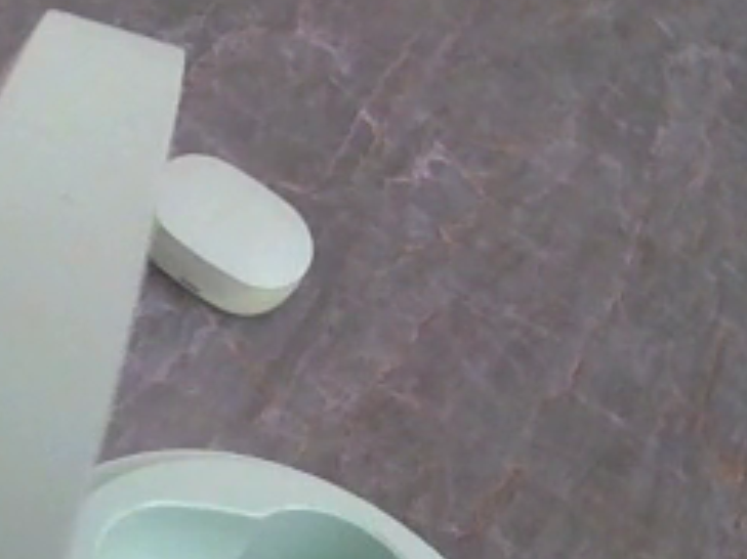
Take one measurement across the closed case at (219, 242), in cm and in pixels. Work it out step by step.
Physical size ~ 4.4 cm
Edges: (188, 290), (260, 183)
Size in pixels = sqrt((260 - 188)**2 + (290 - 183)**2) = 129 px
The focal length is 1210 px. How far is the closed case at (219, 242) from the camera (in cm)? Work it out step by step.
Distance from the camera = focal length * physical size / size in pixels = 1210 * 4.4 / 129 = 41.3 cm
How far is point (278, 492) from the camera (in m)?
0.095
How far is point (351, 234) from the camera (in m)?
0.446
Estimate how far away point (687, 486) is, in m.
0.441
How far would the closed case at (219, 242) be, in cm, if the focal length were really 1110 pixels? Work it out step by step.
Distance from the camera = focal length * physical size / size in pixels = 1110 * 4.4 / 129 = 37.9 cm
